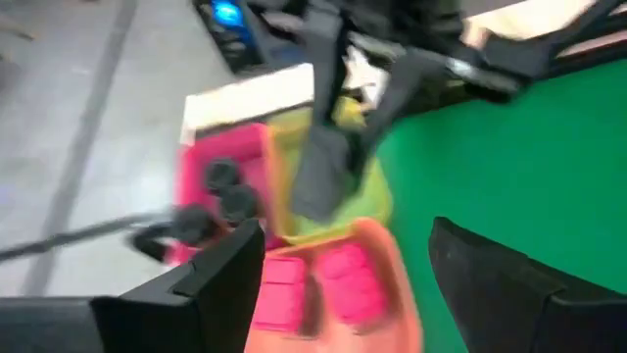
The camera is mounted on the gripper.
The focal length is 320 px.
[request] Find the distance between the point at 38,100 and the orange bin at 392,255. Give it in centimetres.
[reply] about 318.7 cm
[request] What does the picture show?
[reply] A blurry view past dark gripper fingers of colourful bins next to a green surface, with another dark robotic arm above them.
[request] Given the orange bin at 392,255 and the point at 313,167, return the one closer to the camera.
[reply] the point at 313,167
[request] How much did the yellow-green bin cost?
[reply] Can't tell from the photo.
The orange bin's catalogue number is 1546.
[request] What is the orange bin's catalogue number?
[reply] 1546
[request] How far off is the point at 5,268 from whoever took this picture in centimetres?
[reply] about 161.5 cm
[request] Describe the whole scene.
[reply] A blurry, tilted view shows a bright green surface beside a few colourful bins, with a grey floor on the left. The bins hold dark round items and pinkish-red blocky items. Dark gripper fingers show at the bottom, and another dark mechanical arm reaches in from the top.
